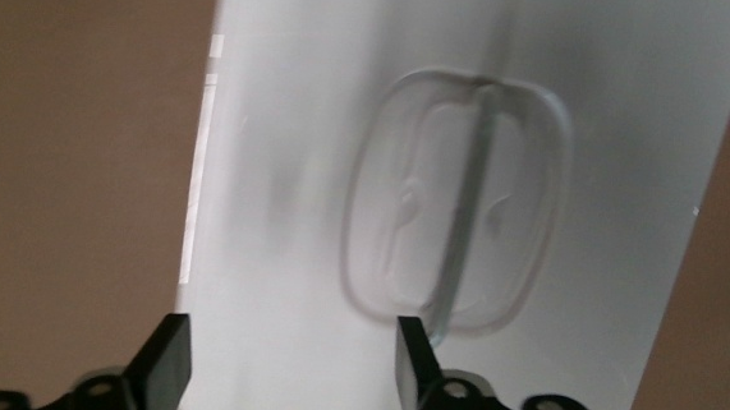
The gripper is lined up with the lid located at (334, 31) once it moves 14 millimeters right and 108 millimeters up.
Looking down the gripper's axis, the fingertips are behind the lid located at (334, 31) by 54 millimeters.
